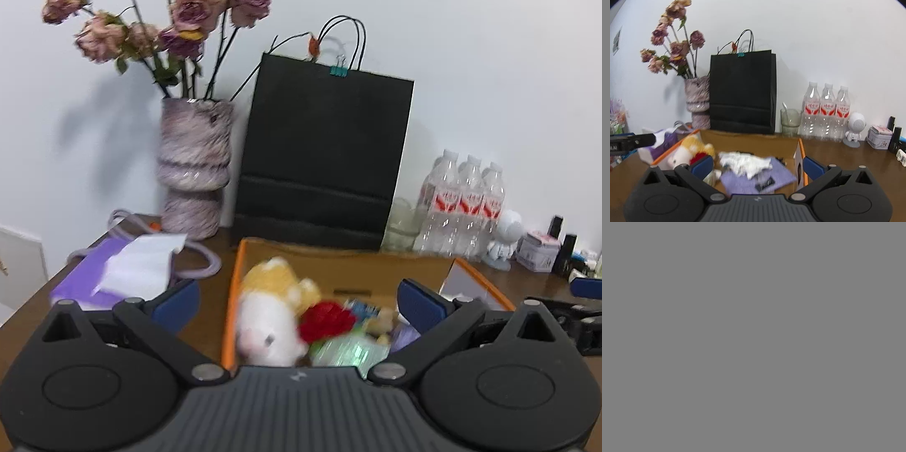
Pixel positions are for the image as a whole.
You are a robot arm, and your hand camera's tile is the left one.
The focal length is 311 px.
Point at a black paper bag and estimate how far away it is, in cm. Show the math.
Location: (322, 158)
Endpoints: (243, 147), (398, 175)
Size in the image = √((398 − 243)² + (175 − 147)²) = 158 px
Real size ≈ 25.2 cm
Distance = focal length × real size / size in the image = 311 × 25.2 / 158 = 49.6 cm
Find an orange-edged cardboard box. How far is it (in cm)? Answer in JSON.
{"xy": [344, 255], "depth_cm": 41.6}
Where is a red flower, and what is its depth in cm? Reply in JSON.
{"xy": [326, 321], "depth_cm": 27.4}
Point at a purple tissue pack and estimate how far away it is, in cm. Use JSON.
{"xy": [126, 270], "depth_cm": 26.6}
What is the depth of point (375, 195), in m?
0.497
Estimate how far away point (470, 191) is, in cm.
56.9
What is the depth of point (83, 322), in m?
0.069
